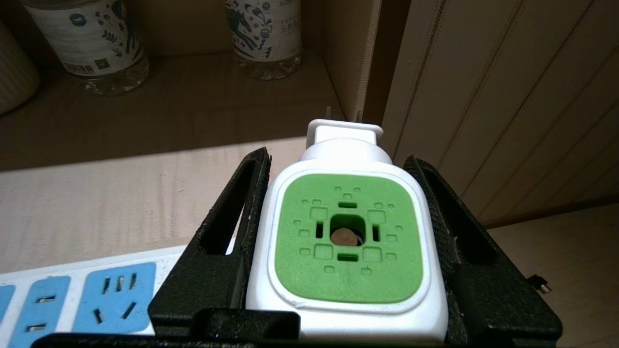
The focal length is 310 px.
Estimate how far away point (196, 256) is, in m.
0.074
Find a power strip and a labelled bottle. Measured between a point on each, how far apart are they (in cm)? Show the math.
Power strip: at (87, 296), depth ≈ 15.7 cm
Labelled bottle: at (263, 21), depth ≈ 27.1 cm
Difference in the image plane ≈ 21.1 cm
Depth difference = 27.1 − 15.7 = 11.4 cm
Total distance = √(difference in the image plane² + depth difference²) = √(21.1² + 11.4²) = 24.0 cm
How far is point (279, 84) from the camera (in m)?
0.320
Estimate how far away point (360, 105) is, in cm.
24.2
